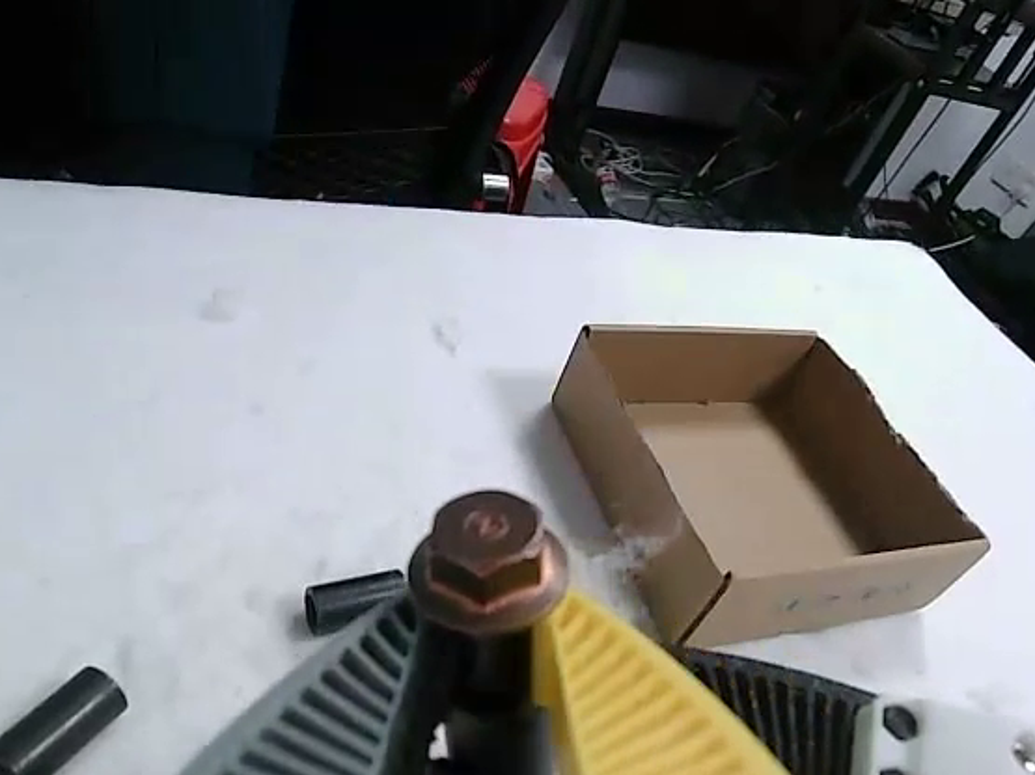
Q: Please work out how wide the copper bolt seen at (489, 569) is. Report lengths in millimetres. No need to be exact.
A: 22
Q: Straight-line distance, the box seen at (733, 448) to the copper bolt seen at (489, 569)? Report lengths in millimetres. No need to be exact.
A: 347
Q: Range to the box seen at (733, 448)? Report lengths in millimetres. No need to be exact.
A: 438
